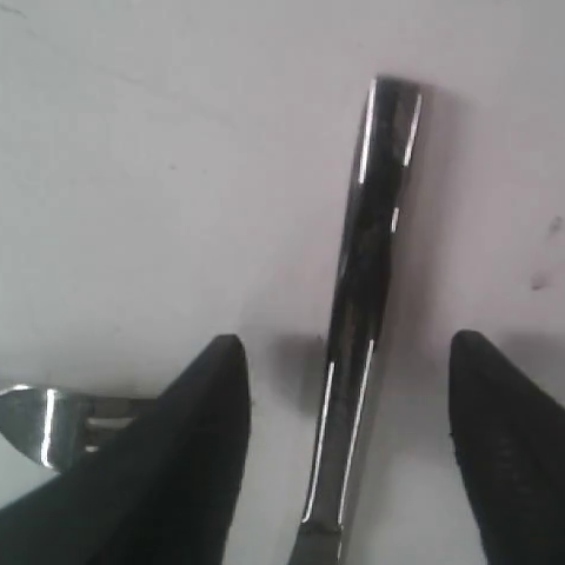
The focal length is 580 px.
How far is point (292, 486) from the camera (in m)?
0.151
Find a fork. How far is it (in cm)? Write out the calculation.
Pixel: (52, 424)
Edges: (50, 468), (60, 388)
Span in the image = √((60 - 50)² + (468 - 388)²) = 81 px
Physical span ≈ 2.0 cm
Distance from the camera = focal length × physical span / span in the image = 580 × 2.0 / 81 = 14.3 cm
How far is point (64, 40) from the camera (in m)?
0.115
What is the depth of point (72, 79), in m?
0.117
